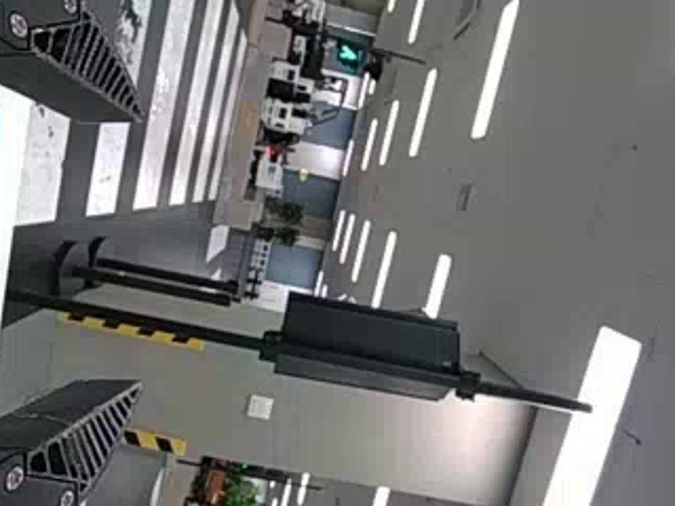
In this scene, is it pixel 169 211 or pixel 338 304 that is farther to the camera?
pixel 169 211

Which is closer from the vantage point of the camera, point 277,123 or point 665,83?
point 665,83

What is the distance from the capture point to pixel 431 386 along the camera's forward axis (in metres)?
1.777

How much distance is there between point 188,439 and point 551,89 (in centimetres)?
317.2

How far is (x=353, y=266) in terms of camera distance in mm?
8643

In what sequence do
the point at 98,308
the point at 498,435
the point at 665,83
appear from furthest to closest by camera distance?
the point at 498,435 → the point at 665,83 → the point at 98,308

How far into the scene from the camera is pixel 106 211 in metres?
2.523

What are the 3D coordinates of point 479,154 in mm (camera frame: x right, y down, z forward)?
(1256, -875, 4134)

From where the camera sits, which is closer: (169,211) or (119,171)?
(119,171)

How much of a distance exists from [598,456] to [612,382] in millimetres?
329

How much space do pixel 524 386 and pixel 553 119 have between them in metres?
1.729

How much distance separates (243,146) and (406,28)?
13.862 ft

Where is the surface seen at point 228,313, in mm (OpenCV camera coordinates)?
(-628, 346, 2592)

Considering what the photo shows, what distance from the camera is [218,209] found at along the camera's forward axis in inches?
238.83

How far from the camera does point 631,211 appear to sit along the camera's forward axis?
7.307 ft

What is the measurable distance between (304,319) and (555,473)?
5.123 feet

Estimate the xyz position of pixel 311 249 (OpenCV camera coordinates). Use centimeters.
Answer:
(-54.2, -6.4, 908.1)

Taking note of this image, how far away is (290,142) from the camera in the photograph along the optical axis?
8.201 m

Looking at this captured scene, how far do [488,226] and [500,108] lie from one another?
1045 millimetres

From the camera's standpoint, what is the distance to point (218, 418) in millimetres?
2348

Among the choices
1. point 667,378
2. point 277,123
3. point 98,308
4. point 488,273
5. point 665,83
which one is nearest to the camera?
point 98,308

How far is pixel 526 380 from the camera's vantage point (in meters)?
2.774

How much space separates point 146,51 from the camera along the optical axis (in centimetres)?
265.1
